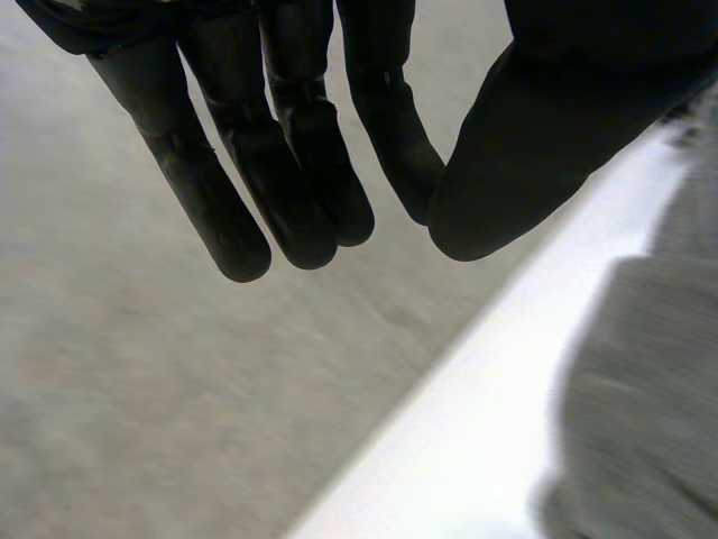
From the lens, the spot at (653, 193) is about 65.9cm away.
In the real scene, the towel at (651, 394) and the spot at (361, 292) are separated by 44.1cm, point to point.
distance from the spot at (422, 228) to the spot at (46, 200) is roughly 57.3cm
Between the towel at (651, 394) and the spot at (46, 200), the one that comes first in depth is the towel at (651, 394).
The estimated depth of the spot at (361, 292) from the camera is 72.7cm.
A straight line from the spot at (92, 216) to the spot at (653, 193) would be 82.9cm long.
The distance from the camera to the spot at (290, 475) is 66.2cm.
Between the spot at (422, 228) and the spot at (92, 216), the one that lies farther from the camera is the spot at (422, 228).
